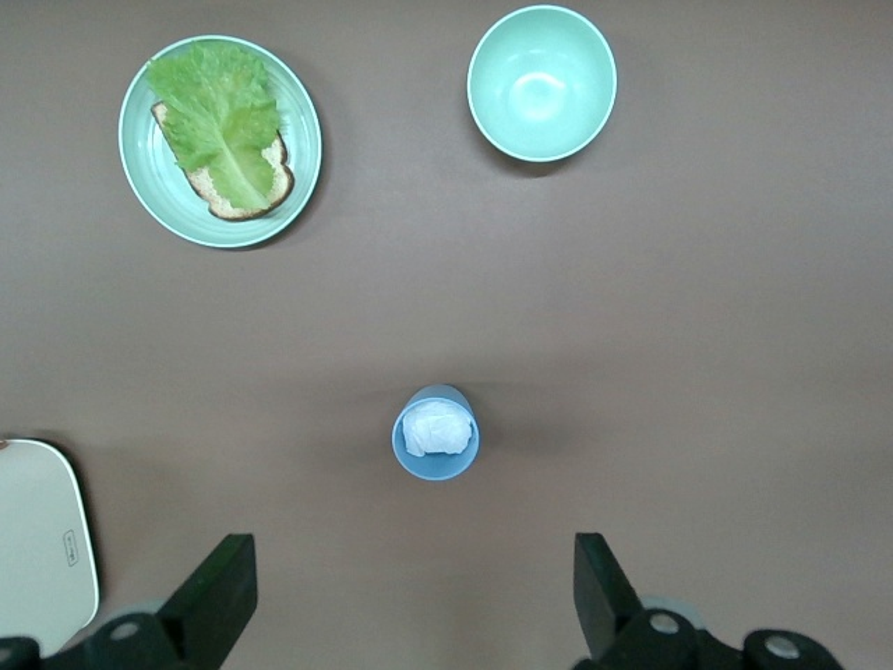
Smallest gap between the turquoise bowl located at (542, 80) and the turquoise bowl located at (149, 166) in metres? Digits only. 0.147
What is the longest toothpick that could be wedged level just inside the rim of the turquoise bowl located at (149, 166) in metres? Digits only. 0.185
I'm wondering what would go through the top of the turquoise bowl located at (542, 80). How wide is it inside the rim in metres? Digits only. 0.127
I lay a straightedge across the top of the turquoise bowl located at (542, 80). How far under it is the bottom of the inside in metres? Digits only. 0.037
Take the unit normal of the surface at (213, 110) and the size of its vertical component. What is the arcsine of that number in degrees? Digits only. 86
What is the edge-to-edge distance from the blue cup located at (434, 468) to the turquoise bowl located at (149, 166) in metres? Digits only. 0.212
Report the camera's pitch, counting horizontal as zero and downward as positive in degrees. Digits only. 81
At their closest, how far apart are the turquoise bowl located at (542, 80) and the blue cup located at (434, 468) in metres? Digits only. 0.230
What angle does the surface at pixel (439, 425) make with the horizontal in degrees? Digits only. 14
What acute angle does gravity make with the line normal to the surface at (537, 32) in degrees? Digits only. 42
